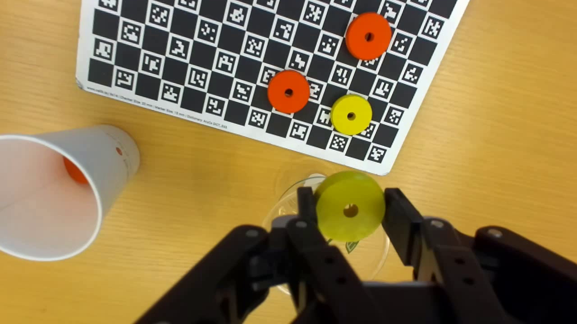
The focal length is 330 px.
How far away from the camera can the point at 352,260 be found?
14.61 inches

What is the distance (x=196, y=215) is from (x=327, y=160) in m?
0.146

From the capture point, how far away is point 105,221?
1.109 ft

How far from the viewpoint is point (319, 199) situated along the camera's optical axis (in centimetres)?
15.9

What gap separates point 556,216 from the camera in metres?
0.365

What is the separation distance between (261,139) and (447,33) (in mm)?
187

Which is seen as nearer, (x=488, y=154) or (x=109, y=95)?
(x=109, y=95)

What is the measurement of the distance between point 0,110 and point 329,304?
0.357 metres

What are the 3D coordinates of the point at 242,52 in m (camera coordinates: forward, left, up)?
(0.283, 0.041, 0.096)

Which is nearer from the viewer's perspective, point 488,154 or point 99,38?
point 99,38

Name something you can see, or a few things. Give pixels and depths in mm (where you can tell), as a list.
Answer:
- board [180,76]: 289 mm
- yellow ring [351,105]
- white cup [106,150]: 253 mm

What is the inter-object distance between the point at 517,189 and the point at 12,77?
0.499 metres

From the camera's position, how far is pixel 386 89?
0.299 metres

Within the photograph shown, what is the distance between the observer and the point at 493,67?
1.017ft

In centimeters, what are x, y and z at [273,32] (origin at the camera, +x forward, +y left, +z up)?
(27.8, 1.4, 11.1)

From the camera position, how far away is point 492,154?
33.7 centimetres

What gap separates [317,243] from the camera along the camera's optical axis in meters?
0.111

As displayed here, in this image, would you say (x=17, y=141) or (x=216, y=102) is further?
(x=216, y=102)
